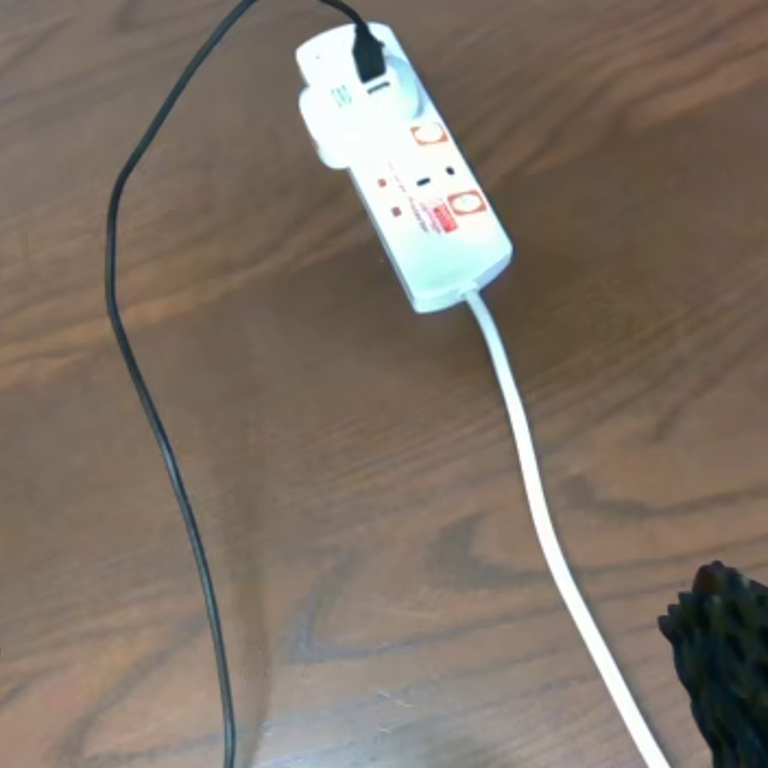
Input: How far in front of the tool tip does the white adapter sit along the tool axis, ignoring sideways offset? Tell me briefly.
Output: The white adapter is 369 mm ahead.
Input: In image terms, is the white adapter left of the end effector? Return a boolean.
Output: false
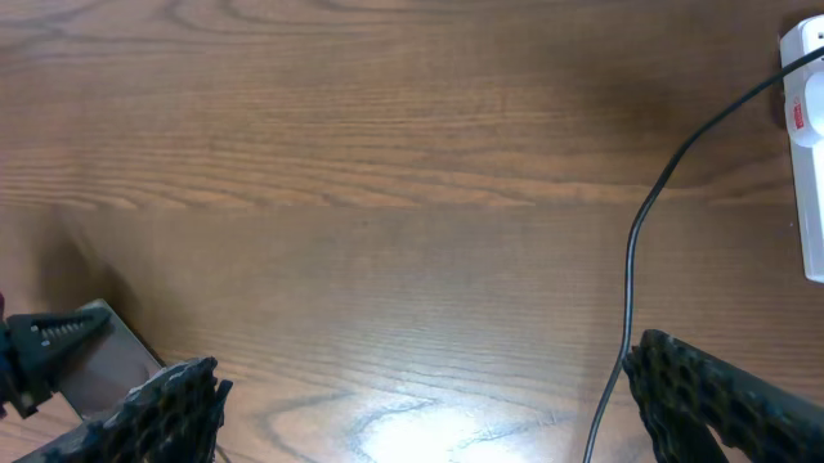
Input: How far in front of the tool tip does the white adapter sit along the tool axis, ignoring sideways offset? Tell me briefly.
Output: The white adapter is 280 mm ahead.
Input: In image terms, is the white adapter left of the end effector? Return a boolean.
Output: false
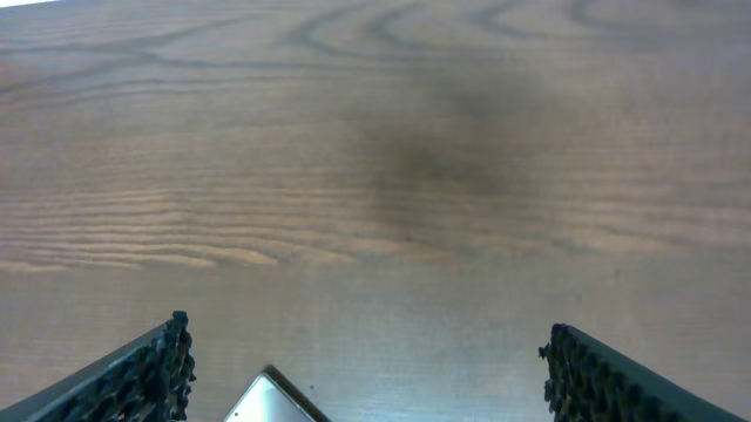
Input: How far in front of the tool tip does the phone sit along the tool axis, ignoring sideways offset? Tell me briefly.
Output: The phone is 137 mm ahead.
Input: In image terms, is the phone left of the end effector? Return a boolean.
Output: true
